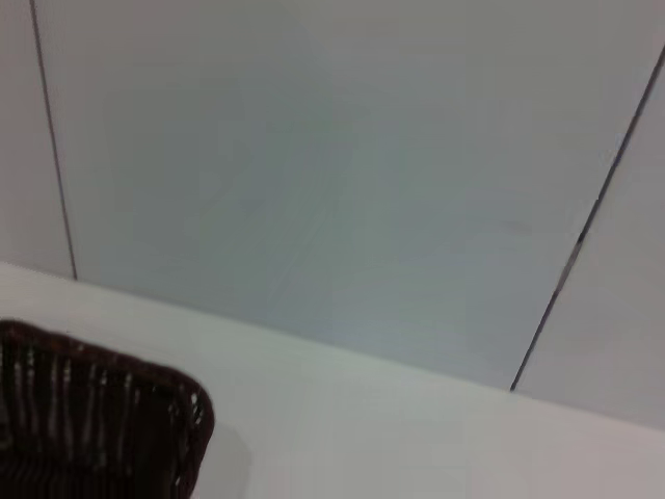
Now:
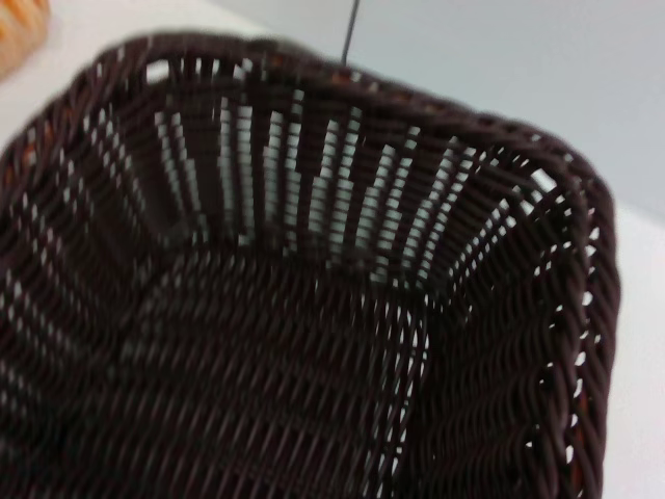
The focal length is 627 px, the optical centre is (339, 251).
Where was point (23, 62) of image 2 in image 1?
out of view
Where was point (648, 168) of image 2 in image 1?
[295, 299]
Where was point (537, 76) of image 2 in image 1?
[200, 252]
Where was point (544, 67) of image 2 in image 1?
[202, 246]
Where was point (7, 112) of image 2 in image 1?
out of view
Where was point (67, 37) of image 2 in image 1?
out of view
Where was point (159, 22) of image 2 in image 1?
out of view
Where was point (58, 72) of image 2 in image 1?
out of view
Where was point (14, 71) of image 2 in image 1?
out of view
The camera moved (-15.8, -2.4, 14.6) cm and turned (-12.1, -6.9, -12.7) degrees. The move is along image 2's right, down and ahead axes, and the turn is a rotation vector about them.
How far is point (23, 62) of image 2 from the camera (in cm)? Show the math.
Same point in image 1: out of view, so can't triangulate
Estimated depth ≈ 38.8 cm
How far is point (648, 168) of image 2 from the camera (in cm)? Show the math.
Same point in image 1: (295, 299)
Lens distortion: small
Corrected for the turn = (295, 299) rotated by (12.1, 6.9, 12.7) degrees = (375, 164)
Parallax in x = 375 − 648 = -273 px
Pixels from centre = 375 − 339 = 36 px
Depth = (focal length × move right − pixels from centre × move ahead) / parallax = (627 × (-15.8) − 36 × 14.6) / (-273) = (-9906.6 − 525.6) / (-273) = -10432.2 / (-273) = 38.2 cm
